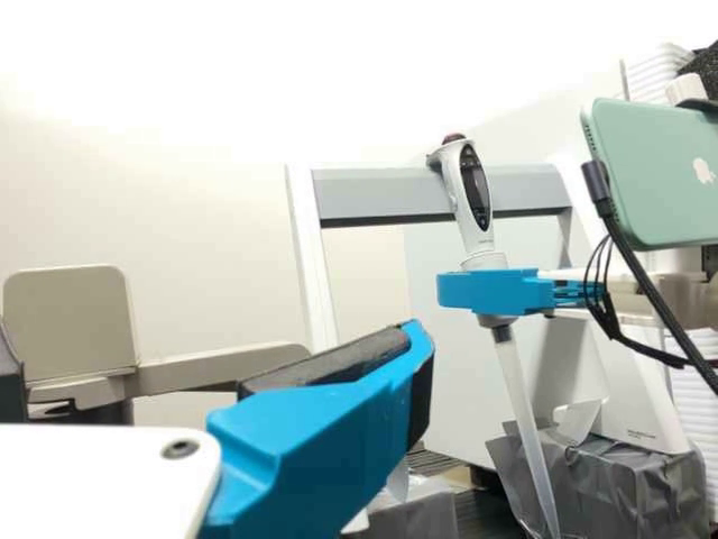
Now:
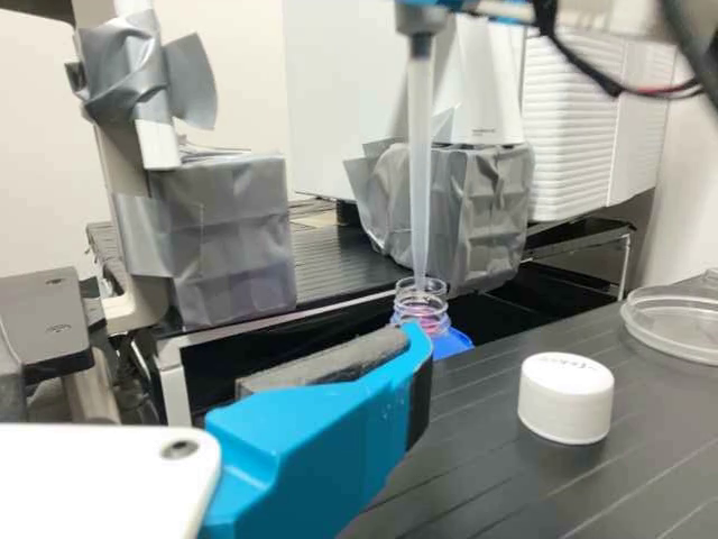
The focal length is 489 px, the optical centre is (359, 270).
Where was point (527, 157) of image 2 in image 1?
[696, 460]
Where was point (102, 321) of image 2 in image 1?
out of view
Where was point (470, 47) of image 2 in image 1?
[610, 351]
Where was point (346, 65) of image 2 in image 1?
[473, 340]
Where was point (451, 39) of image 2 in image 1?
[582, 331]
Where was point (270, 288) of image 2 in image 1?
out of view
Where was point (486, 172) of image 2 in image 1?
[656, 485]
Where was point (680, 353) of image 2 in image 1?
out of view
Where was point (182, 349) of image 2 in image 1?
out of view
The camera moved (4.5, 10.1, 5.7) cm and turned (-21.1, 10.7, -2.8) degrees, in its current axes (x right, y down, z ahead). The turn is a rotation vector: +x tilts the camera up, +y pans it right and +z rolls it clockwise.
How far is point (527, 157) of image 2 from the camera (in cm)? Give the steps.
In image 1: (696, 460)
Lens distortion: small
With the camera's turn undone = (696, 460) rotated by (21.1, -10.7, 2.8) degrees = (554, 274)
Parallax in y = 274 − 157 = 117 px
Pixels from centre = 274 − 270 = 4 px
Depth = (focal length × move down − pixels from centre × move ahead) / parallax = (489 × 10.1 − 4 × 5.7) / 117 = (4938.9 − 22.8) / 117 = 4916.1 / 117 = 42.0 cm
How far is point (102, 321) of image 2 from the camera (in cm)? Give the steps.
In image 1: out of view, so can't triangulate
Depth ≈ 33.1 cm
